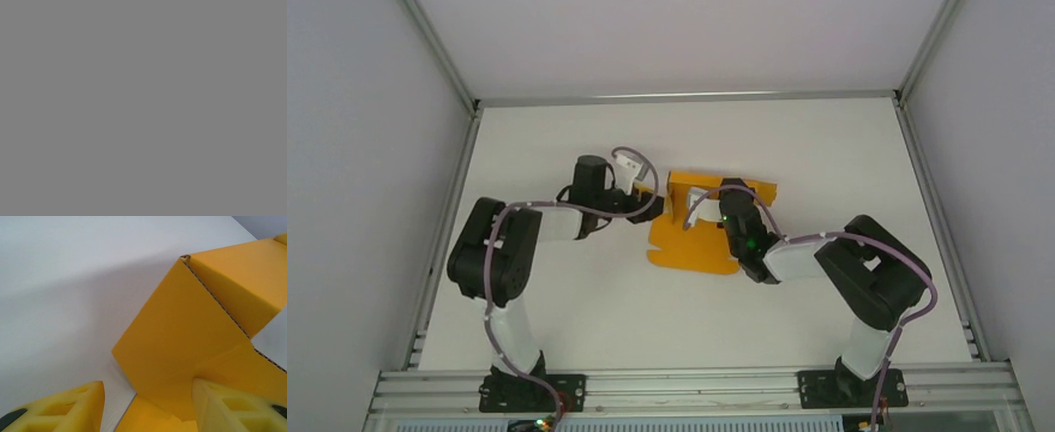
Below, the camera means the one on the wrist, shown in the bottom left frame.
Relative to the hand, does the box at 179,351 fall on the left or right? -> Right.
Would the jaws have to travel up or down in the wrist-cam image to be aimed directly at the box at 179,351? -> Up.
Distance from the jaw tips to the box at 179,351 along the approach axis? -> 0.9 cm.
